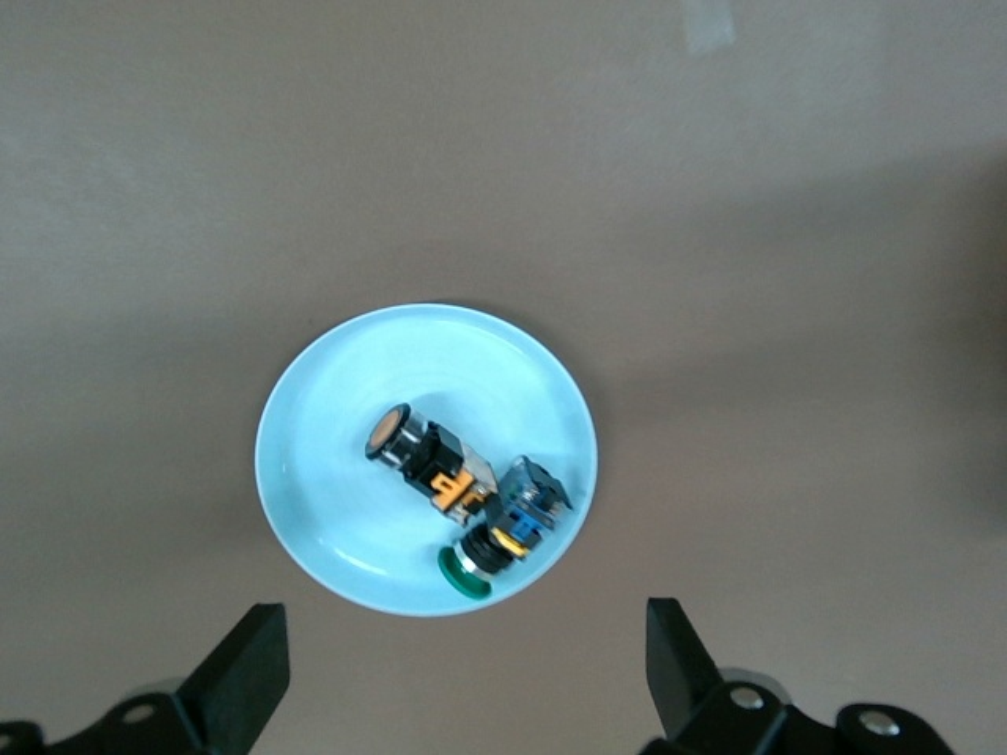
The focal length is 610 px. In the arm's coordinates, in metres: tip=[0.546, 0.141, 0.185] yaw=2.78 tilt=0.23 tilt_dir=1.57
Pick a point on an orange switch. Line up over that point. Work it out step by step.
Orange switch: at (413, 450)
Where the gripper would land: (462, 397)
Gap right in the picture ~ -0.026 m
Gap up in the picture ~ -0.013 m
Picture right, in the arm's axes = (cos(yaw), sin(yaw)) = (cos(2.78), sin(2.78)) = (-0.935, 0.354)
Picture up, in the arm's axes = (-sin(yaw), cos(yaw)) = (-0.354, -0.935)
Move = gap right * picture right + gap up * picture up = -0.026 * (-0.935, 0.354) + (-0.013) * (-0.354, -0.935) = (0.029, 0.003) m
Goal = tip + move = (0.546, 0.141) + (0.029, 0.003) = (0.575, 0.144) m
Length of the move = sqrt(0.029**2 + 0.003**2) = 0.029 m
Lined up already (within 0.02 m)? 0.029 >= 0.02, so no
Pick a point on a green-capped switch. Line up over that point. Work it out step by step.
Green-capped switch: at (501, 543)
Where the gripper would land: (462, 397)
Gap right in the picture ~ 0.018 m
Gap up in the picture ~ -0.069 m
Picture right, in the arm's axes = (cos(yaw), sin(yaw)) = (cos(2.78), sin(2.78)) = (-0.935, 0.354)
Picture up, in the arm's axes = (-sin(yaw), cos(yaw)) = (-0.354, -0.935)
Move = gap right * picture right + gap up * picture up = 0.018 * (-0.935, 0.354) + (-0.069) * (-0.354, -0.935) = (0.008, 0.071) m
Goal = tip + move = (0.546, 0.141) + (0.008, 0.071) = (0.554, 0.212) m
Length of the move = sqrt(0.008**2 + 0.071**2) = 0.071 m
Lined up already (within 0.02 m)? 0.071 >= 0.02, so no
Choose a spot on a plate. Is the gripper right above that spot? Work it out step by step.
Plate: at (323, 472)
Where the gripper would land: (462, 397)
Gap right in the picture ~ -0.081 m
Gap up in the picture ~ -0.040 m
Picture right, in the arm's axes = (cos(yaw), sin(yaw)) = (cos(2.78), sin(2.78)) = (-0.935, 0.354)
Picture up, in the arm's axes = (-sin(yaw), cos(yaw)) = (-0.354, -0.935)
Move = gap right * picture right + gap up * picture up = -0.081 * (-0.935, 0.354) + (-0.040) * (-0.354, -0.935) = (0.090, 0.009) m
Goal = tip + move = (0.546, 0.141) + (0.090, 0.009) = (0.636, 0.150) m
Length of the move = sqrt(0.090**2 + 0.009**2) = 0.090 m
Lined up (within 0.02 m)? 0.090 >= 0.02, so no
